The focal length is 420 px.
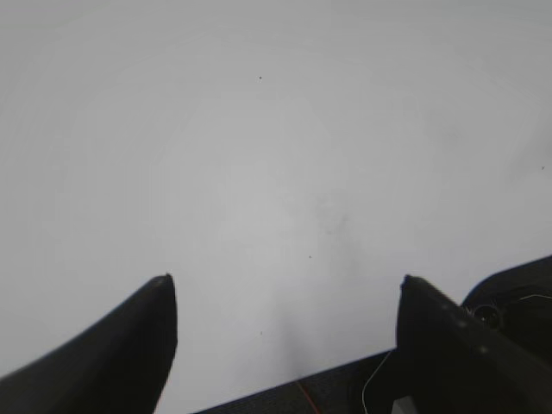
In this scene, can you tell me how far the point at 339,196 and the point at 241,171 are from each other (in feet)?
0.24

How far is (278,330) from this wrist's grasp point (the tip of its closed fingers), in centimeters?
16.7

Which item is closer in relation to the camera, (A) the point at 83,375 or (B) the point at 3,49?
(A) the point at 83,375

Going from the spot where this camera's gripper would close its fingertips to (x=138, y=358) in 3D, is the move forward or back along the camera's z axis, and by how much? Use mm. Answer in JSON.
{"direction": "back", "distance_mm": 28}

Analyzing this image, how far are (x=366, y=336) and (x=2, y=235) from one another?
0.26m

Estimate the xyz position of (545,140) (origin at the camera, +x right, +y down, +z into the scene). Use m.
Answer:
(0.189, -0.037, 0.300)

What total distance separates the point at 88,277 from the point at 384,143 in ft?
0.74

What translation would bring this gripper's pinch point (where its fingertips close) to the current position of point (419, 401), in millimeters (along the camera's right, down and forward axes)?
(33, 19, -17)

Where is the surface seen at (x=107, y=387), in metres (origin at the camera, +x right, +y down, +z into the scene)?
(-0.031, 0.035, 0.078)

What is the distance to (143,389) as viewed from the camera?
0.10 metres

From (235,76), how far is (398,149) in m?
0.13

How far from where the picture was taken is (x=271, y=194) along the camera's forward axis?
0.30 m

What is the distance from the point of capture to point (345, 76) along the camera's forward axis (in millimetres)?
320

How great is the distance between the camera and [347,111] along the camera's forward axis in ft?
1.03

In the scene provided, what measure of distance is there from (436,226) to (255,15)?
0.690ft

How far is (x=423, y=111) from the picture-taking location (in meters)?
0.31

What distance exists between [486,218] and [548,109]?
0.10 meters

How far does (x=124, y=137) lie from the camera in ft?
1.04

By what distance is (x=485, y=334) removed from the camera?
0.284 ft

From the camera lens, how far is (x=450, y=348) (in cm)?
8.7

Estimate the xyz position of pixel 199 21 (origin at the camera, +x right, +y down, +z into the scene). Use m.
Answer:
(-0.060, -0.136, 0.338)

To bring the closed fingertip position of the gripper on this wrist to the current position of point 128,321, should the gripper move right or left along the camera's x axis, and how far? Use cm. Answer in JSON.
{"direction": "left", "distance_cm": 3.4}

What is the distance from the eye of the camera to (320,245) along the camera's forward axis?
0.951ft

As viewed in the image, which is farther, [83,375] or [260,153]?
[260,153]
